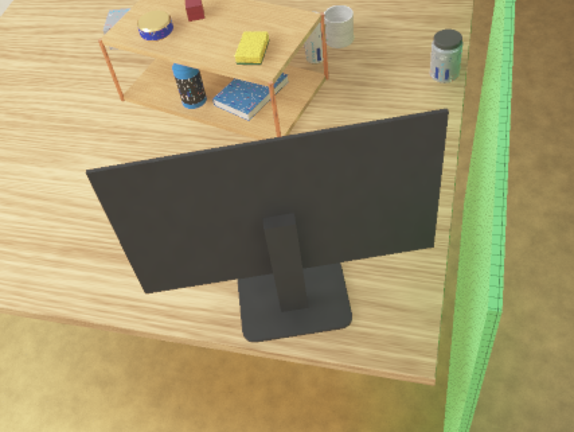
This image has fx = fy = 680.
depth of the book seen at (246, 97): 1.73 m
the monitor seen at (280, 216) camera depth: 1.16 m
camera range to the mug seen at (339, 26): 1.82 m
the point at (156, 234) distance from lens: 1.16 m
